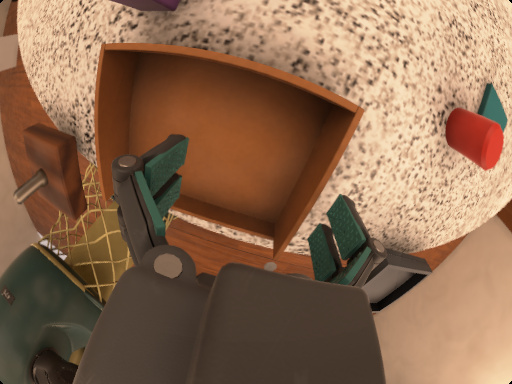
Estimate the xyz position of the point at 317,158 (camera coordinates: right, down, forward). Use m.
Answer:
(0.046, -0.025, 0.137)

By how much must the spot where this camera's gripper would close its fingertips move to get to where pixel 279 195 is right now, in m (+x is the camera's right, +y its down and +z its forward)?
(0.022, 0.001, 0.045)

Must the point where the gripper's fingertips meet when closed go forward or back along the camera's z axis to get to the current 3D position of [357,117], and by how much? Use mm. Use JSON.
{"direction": "back", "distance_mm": 41}

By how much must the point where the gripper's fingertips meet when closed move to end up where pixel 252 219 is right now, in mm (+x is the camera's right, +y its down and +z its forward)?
(-4, 25, 58)

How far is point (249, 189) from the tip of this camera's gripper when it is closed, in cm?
4.5

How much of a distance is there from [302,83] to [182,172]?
0.14m

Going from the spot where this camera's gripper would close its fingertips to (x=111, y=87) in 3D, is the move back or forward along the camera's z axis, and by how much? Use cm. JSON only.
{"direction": "back", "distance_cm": 3.3}

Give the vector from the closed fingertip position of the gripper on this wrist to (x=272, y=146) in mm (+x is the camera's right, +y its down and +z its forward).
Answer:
(14, -40, 20)

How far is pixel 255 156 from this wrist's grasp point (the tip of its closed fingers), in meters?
0.04

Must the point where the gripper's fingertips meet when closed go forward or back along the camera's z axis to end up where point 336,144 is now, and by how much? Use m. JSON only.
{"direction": "back", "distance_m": 0.026}

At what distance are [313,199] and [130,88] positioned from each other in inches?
7.05

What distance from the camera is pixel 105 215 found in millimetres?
741

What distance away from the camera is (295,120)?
0.14m

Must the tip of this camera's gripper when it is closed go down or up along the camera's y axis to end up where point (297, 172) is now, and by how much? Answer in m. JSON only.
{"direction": "up", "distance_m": 0.020}

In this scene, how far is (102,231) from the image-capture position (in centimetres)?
66.5

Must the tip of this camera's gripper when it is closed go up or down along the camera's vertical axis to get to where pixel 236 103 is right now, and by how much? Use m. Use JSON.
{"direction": "up", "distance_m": 0.072}

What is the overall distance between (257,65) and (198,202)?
141 mm

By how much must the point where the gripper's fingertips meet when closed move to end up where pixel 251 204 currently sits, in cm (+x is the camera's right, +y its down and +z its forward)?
(-0.5, 1.0, 5.3)

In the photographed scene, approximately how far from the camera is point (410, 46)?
0.09 metres

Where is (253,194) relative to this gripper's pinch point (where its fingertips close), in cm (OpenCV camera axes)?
(-0.3, 0.0, 4.7)
